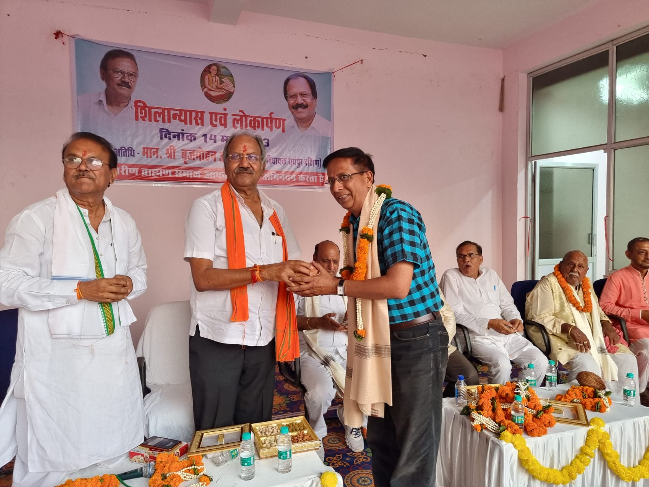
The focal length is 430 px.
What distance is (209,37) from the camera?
432 cm

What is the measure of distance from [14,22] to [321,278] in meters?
3.82

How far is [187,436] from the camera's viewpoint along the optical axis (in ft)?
8.16

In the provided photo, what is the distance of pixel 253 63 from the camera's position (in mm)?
4469

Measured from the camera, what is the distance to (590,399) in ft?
7.88

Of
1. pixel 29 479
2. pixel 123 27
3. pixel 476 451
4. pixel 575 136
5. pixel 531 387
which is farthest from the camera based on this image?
pixel 575 136

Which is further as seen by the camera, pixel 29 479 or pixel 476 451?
pixel 476 451

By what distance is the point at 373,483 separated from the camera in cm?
241

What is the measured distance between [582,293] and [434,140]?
247 cm

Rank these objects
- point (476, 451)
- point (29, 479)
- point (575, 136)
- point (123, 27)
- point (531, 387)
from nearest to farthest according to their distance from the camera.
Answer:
1. point (29, 479)
2. point (476, 451)
3. point (531, 387)
4. point (123, 27)
5. point (575, 136)

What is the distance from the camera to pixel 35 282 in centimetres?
158

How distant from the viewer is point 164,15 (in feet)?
13.6

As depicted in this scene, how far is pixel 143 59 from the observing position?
13.4 ft

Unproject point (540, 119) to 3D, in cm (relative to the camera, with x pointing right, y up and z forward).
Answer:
(266, 153, 535)

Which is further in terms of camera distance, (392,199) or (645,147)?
(645,147)

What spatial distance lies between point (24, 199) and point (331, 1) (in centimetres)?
339

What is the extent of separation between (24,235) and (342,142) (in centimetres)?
371

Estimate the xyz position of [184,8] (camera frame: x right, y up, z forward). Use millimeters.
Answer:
(-1360, 2277, 4211)

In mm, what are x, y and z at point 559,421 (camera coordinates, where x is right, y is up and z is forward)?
(1196, -909, 2213)

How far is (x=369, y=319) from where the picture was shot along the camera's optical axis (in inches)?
71.4

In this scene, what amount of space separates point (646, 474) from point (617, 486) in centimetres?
15

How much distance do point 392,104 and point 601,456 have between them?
4024 millimetres

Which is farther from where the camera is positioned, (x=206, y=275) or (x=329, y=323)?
(x=329, y=323)
